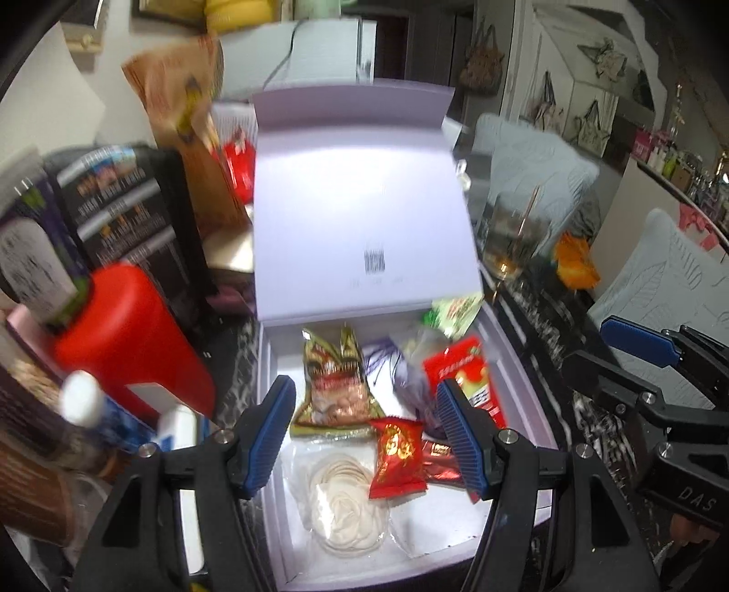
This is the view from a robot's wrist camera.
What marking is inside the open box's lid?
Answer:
There is a small, dark, square code that looks like a QR code.
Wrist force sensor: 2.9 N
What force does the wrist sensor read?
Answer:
2.9 N
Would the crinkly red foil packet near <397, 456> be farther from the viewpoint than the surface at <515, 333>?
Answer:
no
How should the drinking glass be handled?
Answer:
Grip it gently and keep it upright, as it could break or spill.
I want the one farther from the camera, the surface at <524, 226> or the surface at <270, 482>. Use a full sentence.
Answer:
Ranking the surface at <524, 226> and the surface at <270, 482> by depth, the farther comes out as the surface at <524, 226>.
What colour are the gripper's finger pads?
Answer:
Dark blue
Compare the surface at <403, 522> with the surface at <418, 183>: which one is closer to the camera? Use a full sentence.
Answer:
In the depth comparison of the surface at <403, 522> and the surface at <418, 183>, the closer one is the surface at <403, 522>.
